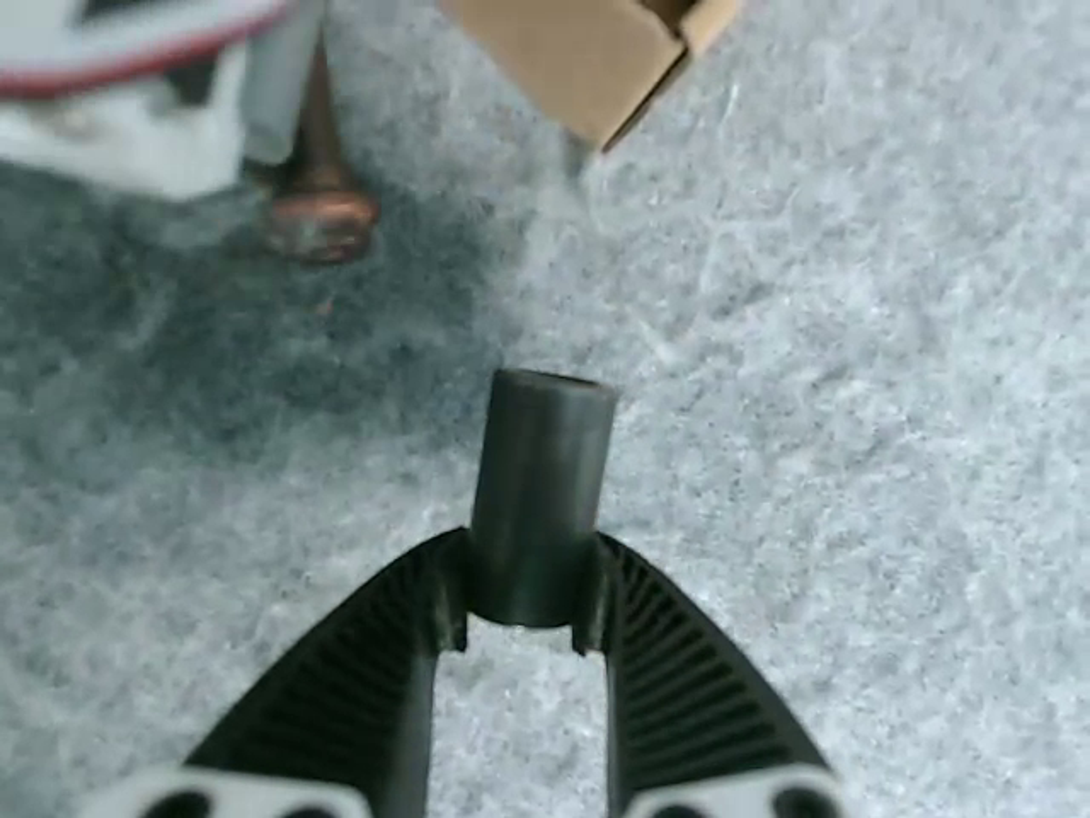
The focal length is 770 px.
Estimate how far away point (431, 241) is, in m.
0.162
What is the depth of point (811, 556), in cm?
18.2
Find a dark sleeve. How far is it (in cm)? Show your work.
Position in the image: (542, 469)
Edge pixels: (521, 624), (555, 374)
Size in the image = sqrt((555 - 521)**2 + (624 - 374)**2) = 252 px
Physical size ~ 3.8 cm
Depth = focal length * physical size / size in the image = 770 * 3.8 / 252 = 11.6 cm
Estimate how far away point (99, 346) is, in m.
0.145
